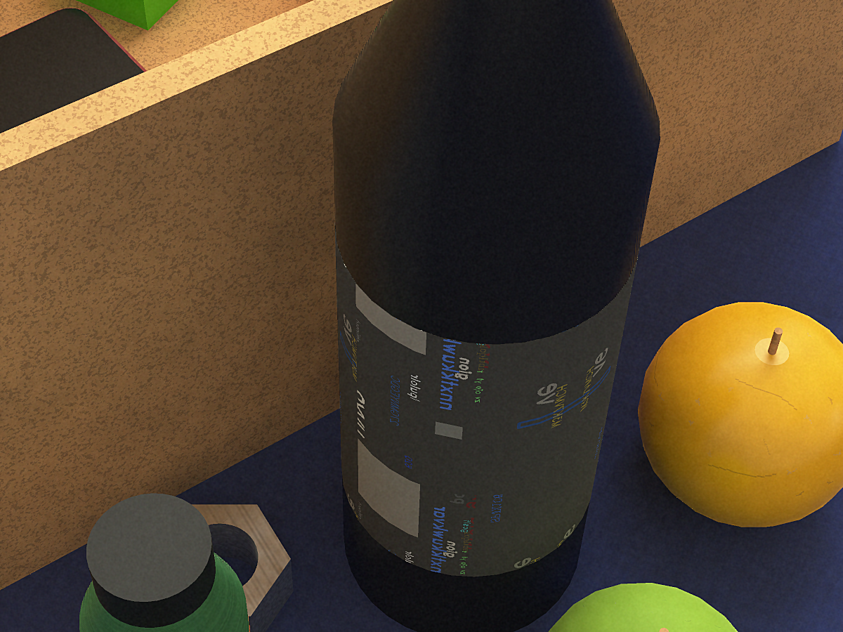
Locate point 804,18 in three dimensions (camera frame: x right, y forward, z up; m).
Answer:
(0.131, 0.561, 0.102)

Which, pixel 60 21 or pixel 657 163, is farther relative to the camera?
pixel 60 21

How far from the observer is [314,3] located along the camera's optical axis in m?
0.428

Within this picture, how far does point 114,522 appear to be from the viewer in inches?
15.70

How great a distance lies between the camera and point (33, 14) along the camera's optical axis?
2.198 feet

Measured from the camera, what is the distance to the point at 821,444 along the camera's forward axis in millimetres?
486

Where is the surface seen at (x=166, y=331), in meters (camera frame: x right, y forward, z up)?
(-0.073, 0.470, -0.004)

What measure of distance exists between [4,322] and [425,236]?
129 mm

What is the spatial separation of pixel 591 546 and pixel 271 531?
10.3 cm

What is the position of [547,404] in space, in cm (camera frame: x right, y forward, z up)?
(3.2, 41.0, -2.2)

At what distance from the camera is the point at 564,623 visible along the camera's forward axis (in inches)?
17.93

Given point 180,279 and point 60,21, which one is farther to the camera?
point 60,21

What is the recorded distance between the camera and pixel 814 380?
1.602 ft

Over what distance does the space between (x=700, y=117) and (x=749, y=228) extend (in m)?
0.064

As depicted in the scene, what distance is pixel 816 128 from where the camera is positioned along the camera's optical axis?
62.2 cm

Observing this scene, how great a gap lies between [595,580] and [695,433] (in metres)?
0.061

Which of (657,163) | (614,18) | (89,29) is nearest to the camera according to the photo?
(614,18)

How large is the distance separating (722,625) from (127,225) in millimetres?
194

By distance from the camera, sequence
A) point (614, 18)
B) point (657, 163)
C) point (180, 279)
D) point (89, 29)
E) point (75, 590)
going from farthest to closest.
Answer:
point (89, 29)
point (657, 163)
point (75, 590)
point (180, 279)
point (614, 18)

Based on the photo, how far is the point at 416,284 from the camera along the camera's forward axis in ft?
1.229

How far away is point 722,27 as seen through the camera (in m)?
0.533

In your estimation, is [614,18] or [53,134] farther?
[53,134]

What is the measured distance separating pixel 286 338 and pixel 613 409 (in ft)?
0.396
